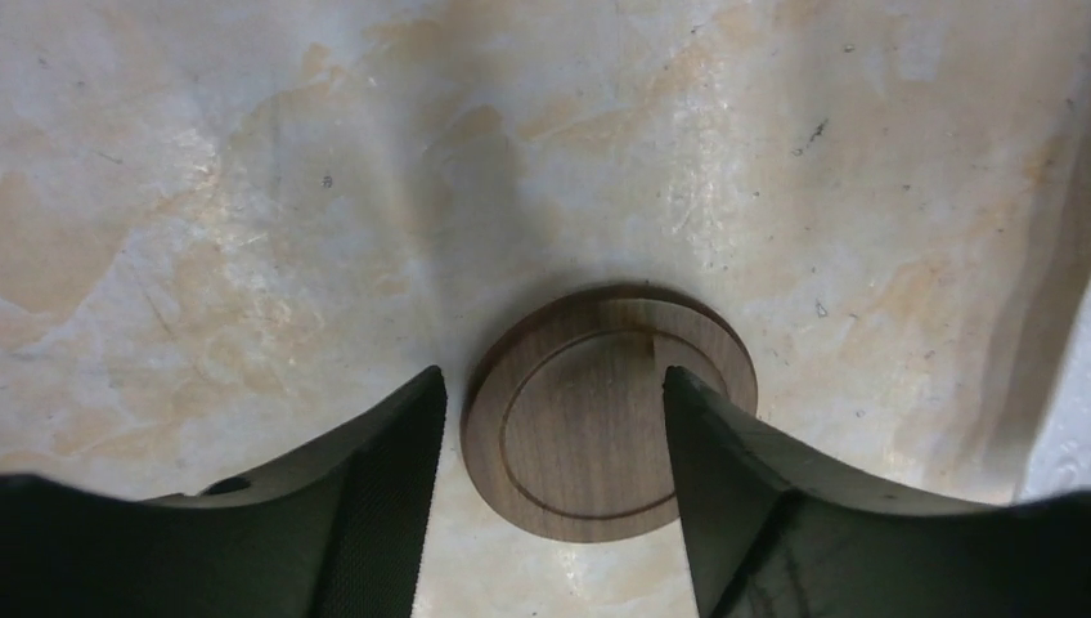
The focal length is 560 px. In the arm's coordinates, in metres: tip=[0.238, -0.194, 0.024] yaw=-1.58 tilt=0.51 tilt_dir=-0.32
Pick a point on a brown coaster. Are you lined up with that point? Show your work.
Brown coaster: at (562, 417)
Spot straight below the gripper: (550, 369)
Gap right in the picture ~ 0.004 m
Gap up in the picture ~ -0.016 m
Picture right, in the arm's axes = (cos(yaw), sin(yaw)) = (cos(-1.58), sin(-1.58)) = (-0.009, -1.000)
Picture up, in the arm's axes = (-sin(yaw), cos(yaw)) = (1.000, -0.009)
Move = gap right * picture right + gap up * picture up = 0.004 * (-0.009, -1.000) + (-0.016) * (1.000, -0.009) = (-0.016, -0.004) m
Target = tip + move = (0.238, -0.194) + (-0.016, -0.004) = (0.222, -0.198) m
Distance to move = sqrt((-0.016)**2 + (-0.004)**2) = 0.016 m
Lined up (within 0.02 m)? 0.016 < 0.02, so yes
